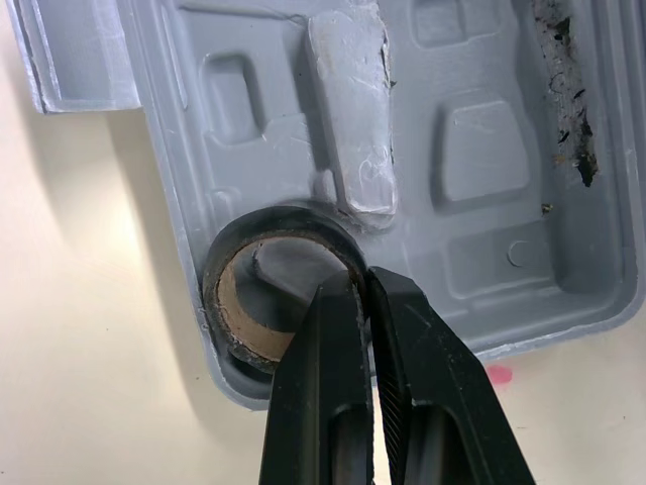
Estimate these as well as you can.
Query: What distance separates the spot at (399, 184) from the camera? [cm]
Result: approximately 10.7cm
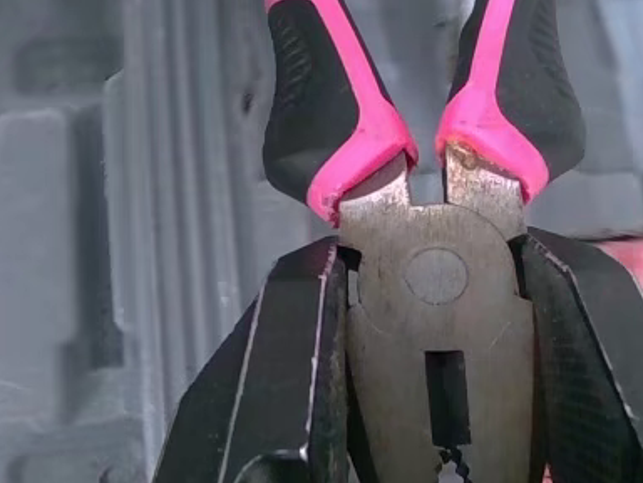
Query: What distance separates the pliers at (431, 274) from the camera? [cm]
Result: approximately 8.2cm
